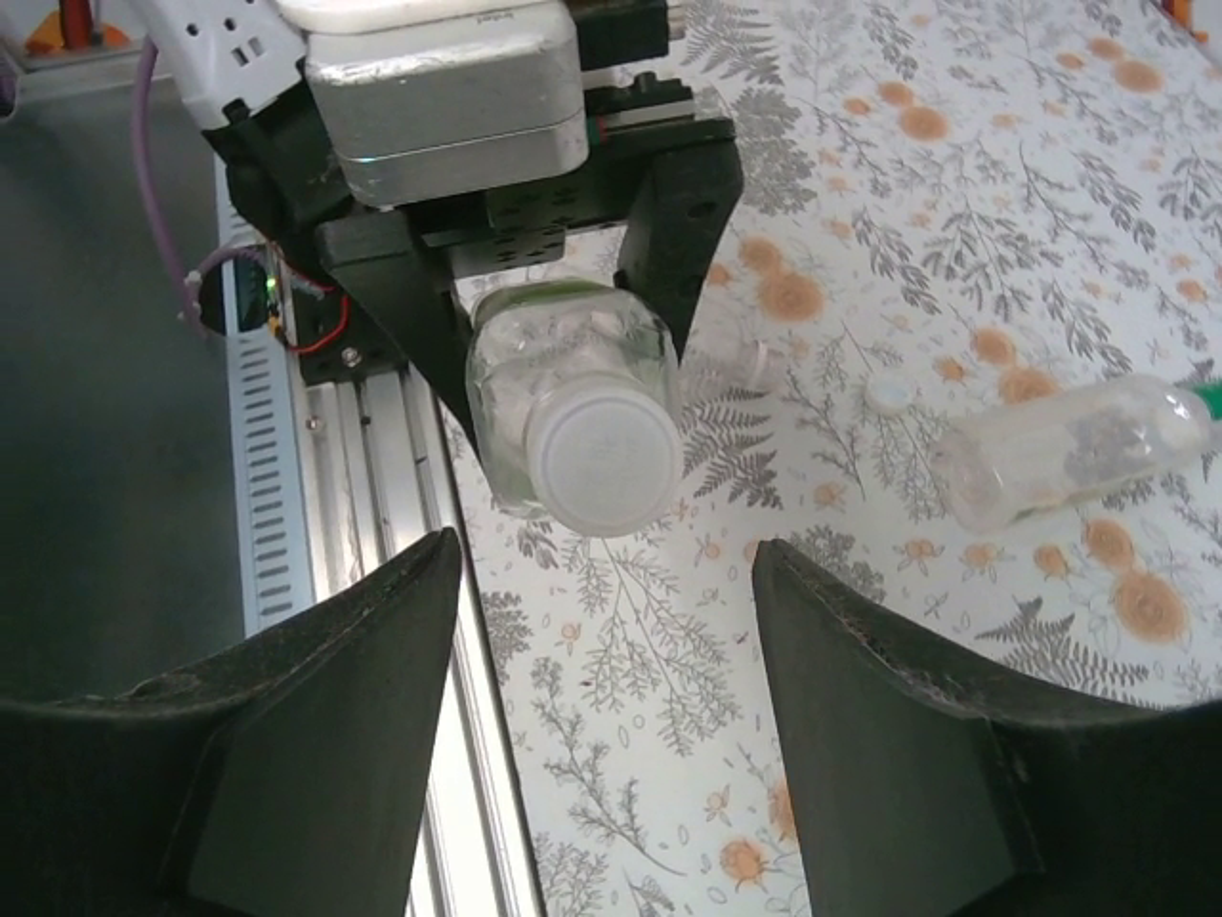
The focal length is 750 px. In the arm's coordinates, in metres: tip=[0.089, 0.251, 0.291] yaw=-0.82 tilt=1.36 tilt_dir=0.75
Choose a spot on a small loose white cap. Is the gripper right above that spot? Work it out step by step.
Small loose white cap: at (890, 390)
Spot straight below the gripper: (613, 741)
Gap right in the image ≈ 0.179 m
Gap up in the image ≈ 0.215 m
Image right, in the arm's axes = (cos(yaw), sin(yaw)) = (cos(-0.82), sin(-0.82)) = (0.682, -0.731)
Image up, in the arm's axes = (-sin(yaw), cos(yaw)) = (0.731, 0.682)
Move = gap right × image right + gap up × image up = 0.179 × (0.682, -0.731) + 0.215 × (0.731, 0.682) = (0.279, 0.016) m
Goal = tip + move = (0.089, 0.251) + (0.279, 0.016) = (0.368, 0.267) m
Distance to move = √(0.279² + 0.016²) = 0.279 m
Lined up (within 0.02 m)? 0.279 ≥ 0.02, so no
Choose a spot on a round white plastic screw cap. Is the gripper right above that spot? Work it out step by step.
Round white plastic screw cap: at (604, 453)
Spot straight below the gripper: (613, 741)
Gap right in the image ≈ -0.001 m
Gap up in the image ≈ 0.018 m
Image right, in the arm's axes = (cos(yaw), sin(yaw)) = (cos(-0.82), sin(-0.82)) = (0.682, -0.731)
Image up, in the arm's axes = (-sin(yaw), cos(yaw)) = (0.731, 0.682)
Move = gap right × image right + gap up × image up = -0.001 × (0.682, -0.731) + 0.018 × (0.731, 0.682) = (0.012, 0.013) m
Goal = tip + move = (0.089, 0.251) + (0.012, 0.013) = (0.101, 0.264) m
Distance to move = √(0.012² + 0.013²) = 0.018 m
Lined up (within 0.02 m)? 0.018 < 0.02, so yes
